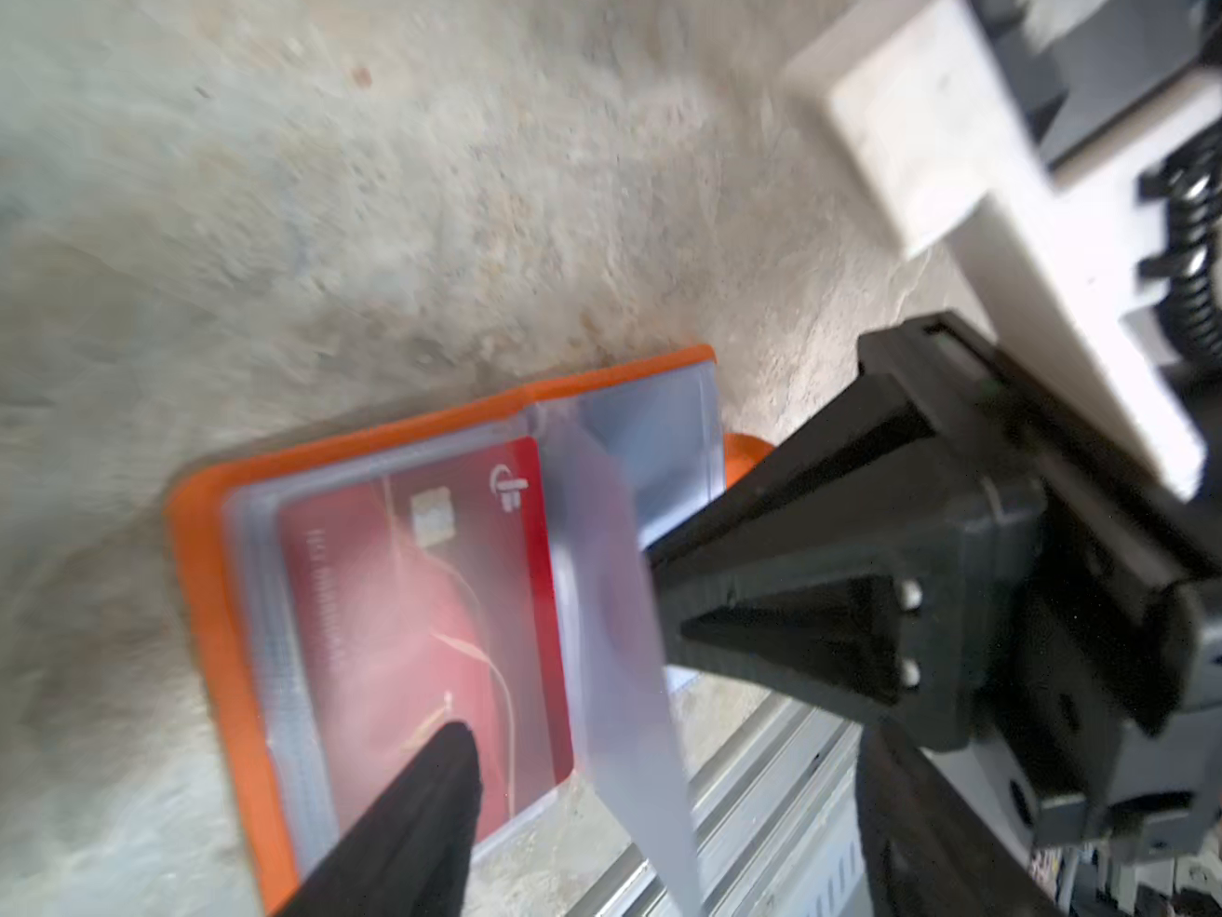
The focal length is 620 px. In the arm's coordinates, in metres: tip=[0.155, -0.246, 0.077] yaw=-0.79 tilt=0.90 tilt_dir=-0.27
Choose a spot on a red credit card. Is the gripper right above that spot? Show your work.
Red credit card: at (421, 581)
Where the gripper would land: (443, 632)
Gap right in the image ≈ -0.005 m
Gap up in the image ≈ 0.012 m
Image right, in the arm's axes = (cos(yaw), sin(yaw)) = (cos(-0.79), sin(-0.79)) = (0.704, -0.710)
Image up, in the arm's axes = (-sin(yaw), cos(yaw)) = (0.710, 0.704)
Move = gap right * image right + gap up * image up = -0.005 * (0.704, -0.710) + 0.012 * (0.710, 0.704) = (0.005, 0.012) m
Goal = tip + move = (0.155, -0.246) + (0.005, 0.012) = (0.160, -0.234) m
Length of the move = sqrt(0.005^2 + 0.012^2) = 0.013 m
Lined up (within 0.02 m)? 0.013 < 0.02, so yes
